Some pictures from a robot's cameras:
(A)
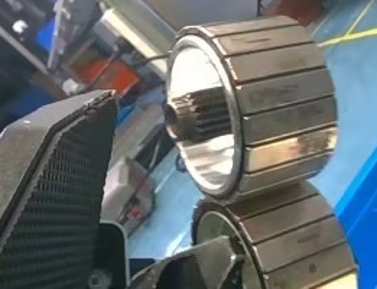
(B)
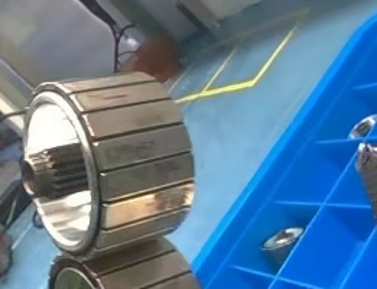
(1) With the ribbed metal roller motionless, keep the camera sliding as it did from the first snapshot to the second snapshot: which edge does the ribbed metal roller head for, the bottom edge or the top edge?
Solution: The bottom edge.
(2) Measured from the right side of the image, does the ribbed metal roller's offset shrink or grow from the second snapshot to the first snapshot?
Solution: Shrink.
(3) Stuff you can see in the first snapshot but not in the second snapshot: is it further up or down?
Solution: Down.
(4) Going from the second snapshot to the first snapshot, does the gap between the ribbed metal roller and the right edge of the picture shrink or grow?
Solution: Shrink.
